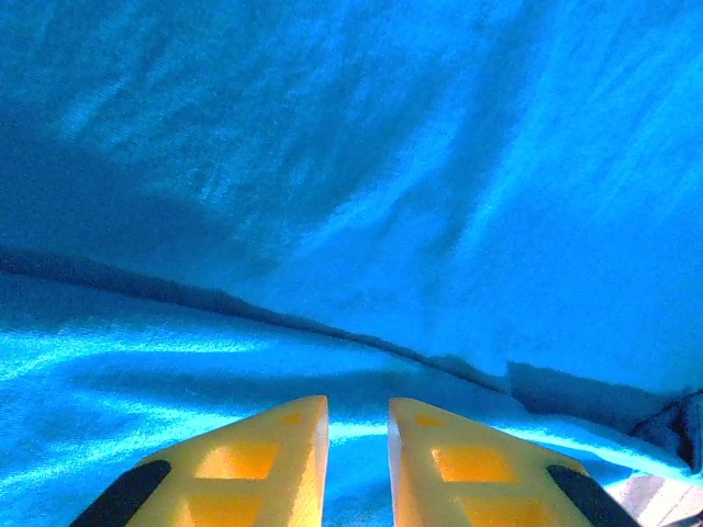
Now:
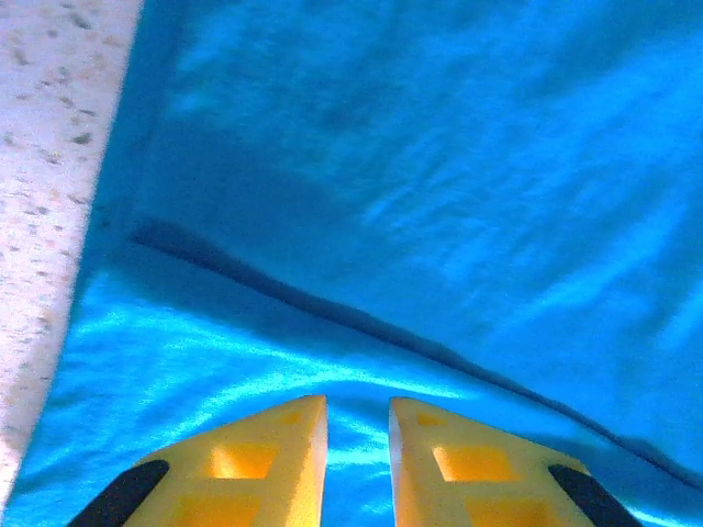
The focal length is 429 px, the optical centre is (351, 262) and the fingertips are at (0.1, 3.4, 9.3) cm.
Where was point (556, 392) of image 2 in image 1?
[362, 326]
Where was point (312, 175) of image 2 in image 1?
out of view
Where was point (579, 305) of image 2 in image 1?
[371, 227]
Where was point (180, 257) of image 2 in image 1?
out of view
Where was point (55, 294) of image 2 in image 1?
out of view
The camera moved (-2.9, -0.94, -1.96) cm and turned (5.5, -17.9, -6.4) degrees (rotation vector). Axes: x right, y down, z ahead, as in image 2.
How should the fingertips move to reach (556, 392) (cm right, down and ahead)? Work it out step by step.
Same point in image 1: (362, 326)
Lens distortion: small
With the camera's turn undone = (362, 326) rotated by (-5.5, 17.9, 6.4) degrees = (493, 383)
Disparity in x = 493 − 556 = -63 px
Pixels from centre = 493 − 351 = 142 px
Depth = (focal length × move right − pixels from centre × move ahead) ÷ disparity = (429 × (-2.9) − 142 × (-1.96)) ÷ (-63) = (-1244.1 − (-278.32)) ÷ (-63) = -965.78 ÷ (-63) = 15.3 cm
Right of the camera = (x − centre x) × depth ÷ focal length = (556 − 351) × 15.3 ÷ 429 = 7.3 cm
Down from the camera = (y − centre y) × depth ÷ focal length = (392 − 262) × 15.3 ÷ 429 = 4.6 cm
Offset = (right, down, depth) − fingertips = (7.3, 4.6, 15.3) − (0.1, 3.4, 9.3) = (7.2, 1.2, 6.0) cm
If I closed now, would that point be between the fingertips? no
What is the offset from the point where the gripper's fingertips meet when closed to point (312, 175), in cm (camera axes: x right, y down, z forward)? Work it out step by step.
Same point in image 1: out of view, so can't triangulate
Depth ≈ 11.1 cm
Right of the camera = (x − centre x) × depth ÷ focal length = (312 − 351) × 11.1 ÷ 429 = -1.0 cm
Down from the camera = (y − centre y) × depth ÷ focal length = (175 − 262) × 11.1 ÷ 429 = -2.3 cm
Offset = (right, down, depth) − fingertips = (-1.0, -2.3, 11.1) − (0.1, 3.4, 9.3) = (-1.1, -5.7, 1.8) cm
If I closed now, would that point be between the fingertips? no
